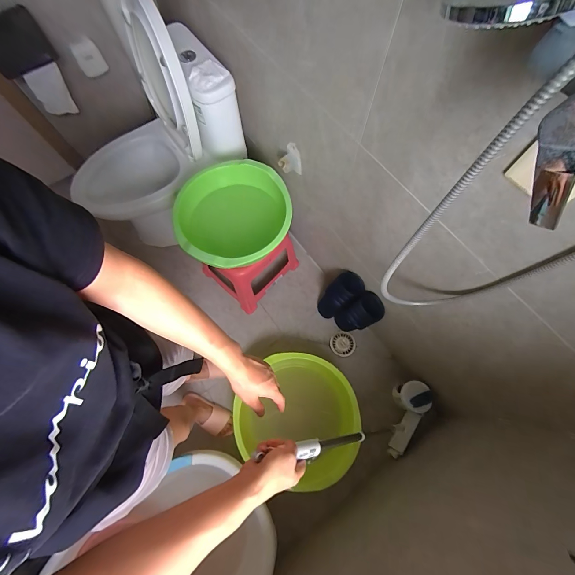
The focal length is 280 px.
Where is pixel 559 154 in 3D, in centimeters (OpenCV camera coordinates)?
(25.3, -12.4, 26.4)

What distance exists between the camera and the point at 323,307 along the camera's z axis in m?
1.225

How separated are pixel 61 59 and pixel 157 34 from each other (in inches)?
27.25

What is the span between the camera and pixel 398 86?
50.1cm

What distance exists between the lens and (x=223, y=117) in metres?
0.931

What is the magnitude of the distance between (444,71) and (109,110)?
1.375 metres

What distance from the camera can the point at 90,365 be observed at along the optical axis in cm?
27.9

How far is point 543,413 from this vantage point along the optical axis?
66.8cm

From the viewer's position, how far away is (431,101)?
0.468 metres

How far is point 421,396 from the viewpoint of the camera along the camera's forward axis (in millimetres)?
1071

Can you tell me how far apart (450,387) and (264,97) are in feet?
3.817

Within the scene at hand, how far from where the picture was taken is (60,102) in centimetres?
114.0

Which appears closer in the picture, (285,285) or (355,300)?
(355,300)

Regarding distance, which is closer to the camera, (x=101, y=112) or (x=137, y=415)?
(x=137, y=415)

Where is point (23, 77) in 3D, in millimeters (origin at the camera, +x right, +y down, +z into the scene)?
(-973, -775, 1050)

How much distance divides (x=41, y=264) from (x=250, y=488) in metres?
0.339

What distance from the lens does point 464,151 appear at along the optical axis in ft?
1.574

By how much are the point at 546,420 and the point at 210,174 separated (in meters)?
1.148

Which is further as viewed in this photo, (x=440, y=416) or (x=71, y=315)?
(x=440, y=416)

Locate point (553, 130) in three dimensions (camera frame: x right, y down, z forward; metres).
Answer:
(0.242, -0.143, 0.260)

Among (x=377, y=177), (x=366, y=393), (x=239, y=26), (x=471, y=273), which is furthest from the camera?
(x=366, y=393)

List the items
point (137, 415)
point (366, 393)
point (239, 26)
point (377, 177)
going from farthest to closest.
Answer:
1. point (366, 393)
2. point (239, 26)
3. point (377, 177)
4. point (137, 415)

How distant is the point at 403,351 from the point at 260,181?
861mm
